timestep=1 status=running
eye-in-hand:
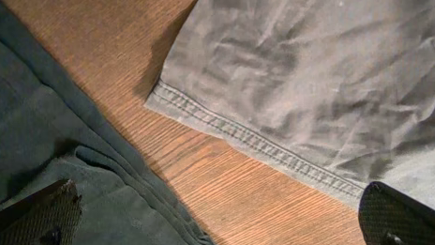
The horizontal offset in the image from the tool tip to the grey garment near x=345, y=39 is 6.5 centimetres to the right.
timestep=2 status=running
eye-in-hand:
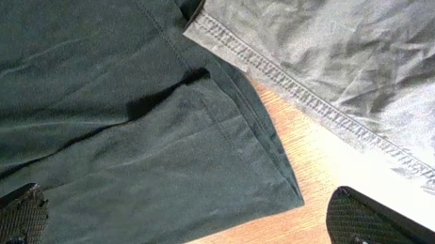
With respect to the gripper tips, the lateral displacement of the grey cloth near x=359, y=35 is 12.0 centimetres to the right.
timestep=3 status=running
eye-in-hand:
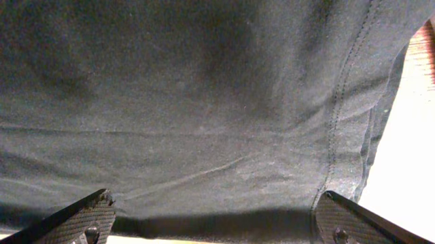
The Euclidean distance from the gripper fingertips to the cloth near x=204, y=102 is 5.3 centimetres.
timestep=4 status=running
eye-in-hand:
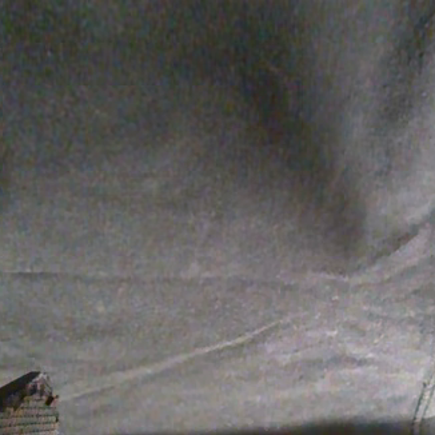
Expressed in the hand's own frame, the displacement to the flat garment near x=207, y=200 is 1.4 centimetres to the left, 2.8 centimetres up and 5.0 centimetres forward.
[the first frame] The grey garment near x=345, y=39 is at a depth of 15.8 centimetres.
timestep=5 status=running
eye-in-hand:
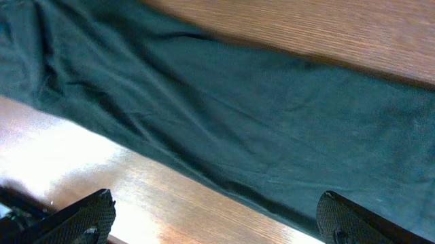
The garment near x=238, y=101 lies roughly 17.0 centimetres from the fingertips.
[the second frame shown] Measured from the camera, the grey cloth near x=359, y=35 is 21.2 centimetres away.
